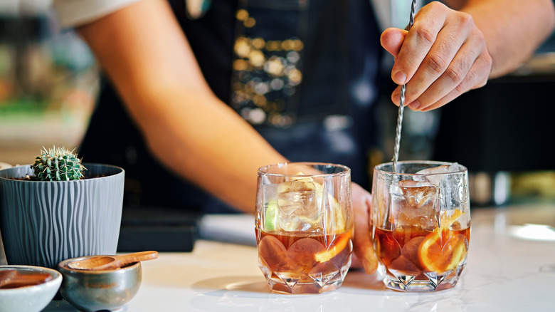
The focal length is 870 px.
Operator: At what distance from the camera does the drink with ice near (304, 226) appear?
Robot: 693 millimeters
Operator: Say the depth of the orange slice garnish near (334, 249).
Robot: 697 millimeters
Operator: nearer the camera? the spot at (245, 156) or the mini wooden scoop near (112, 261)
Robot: the mini wooden scoop near (112, 261)
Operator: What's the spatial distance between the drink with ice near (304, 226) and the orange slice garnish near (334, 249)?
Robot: 31 millimeters
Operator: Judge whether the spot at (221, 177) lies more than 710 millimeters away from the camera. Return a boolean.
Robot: true
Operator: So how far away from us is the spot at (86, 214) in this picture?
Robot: 683 millimeters
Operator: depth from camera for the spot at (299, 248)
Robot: 689 millimeters
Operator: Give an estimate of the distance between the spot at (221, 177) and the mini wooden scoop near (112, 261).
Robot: 260 millimeters
